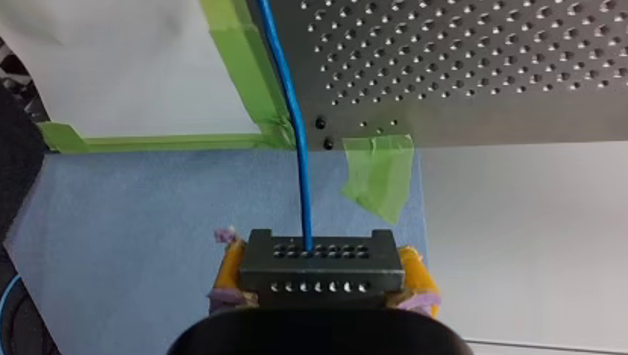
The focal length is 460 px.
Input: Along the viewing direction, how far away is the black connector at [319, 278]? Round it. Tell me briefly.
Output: Looks like 5 in.
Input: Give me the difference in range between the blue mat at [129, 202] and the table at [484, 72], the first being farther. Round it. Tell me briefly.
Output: It's 12 in farther away.
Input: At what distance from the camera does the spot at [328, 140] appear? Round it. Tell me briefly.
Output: 19 in from the camera.
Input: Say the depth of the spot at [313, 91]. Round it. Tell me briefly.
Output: The camera is 17 in from the spot at [313, 91].
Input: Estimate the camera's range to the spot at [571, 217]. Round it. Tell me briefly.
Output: The spot at [571, 217] sits about 27 in away.
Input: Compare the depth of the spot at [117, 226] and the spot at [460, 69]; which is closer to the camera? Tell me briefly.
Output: That would be the spot at [460, 69].
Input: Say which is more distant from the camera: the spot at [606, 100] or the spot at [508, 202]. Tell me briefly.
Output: I think the spot at [508, 202].
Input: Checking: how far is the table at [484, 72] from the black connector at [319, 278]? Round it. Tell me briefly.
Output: About 12 in apart.
